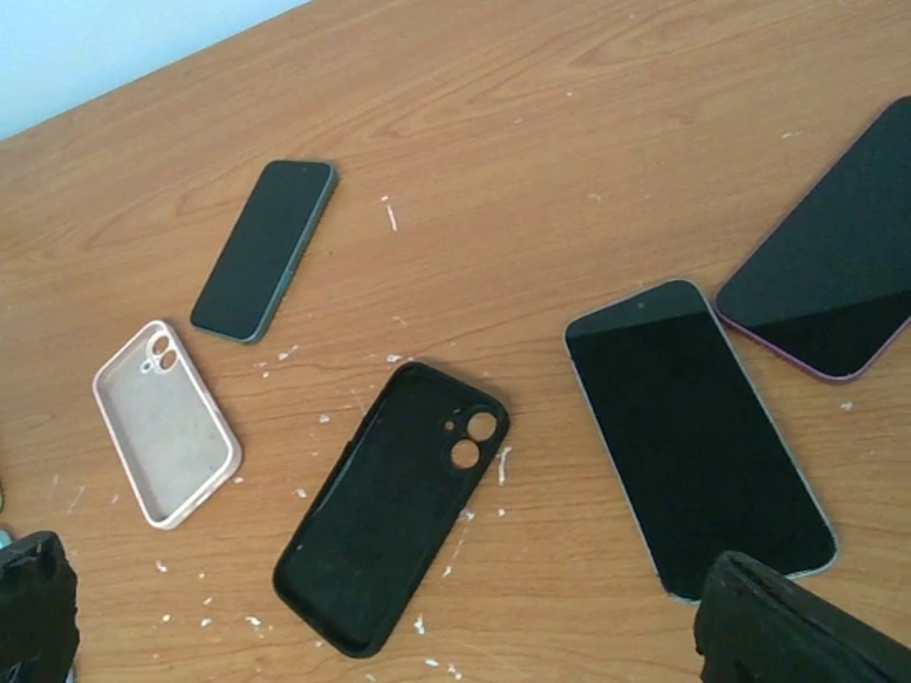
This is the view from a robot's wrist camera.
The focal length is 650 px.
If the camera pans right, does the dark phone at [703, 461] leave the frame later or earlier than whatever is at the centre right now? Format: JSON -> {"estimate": "later"}
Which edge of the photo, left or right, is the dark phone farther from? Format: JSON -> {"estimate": "left"}
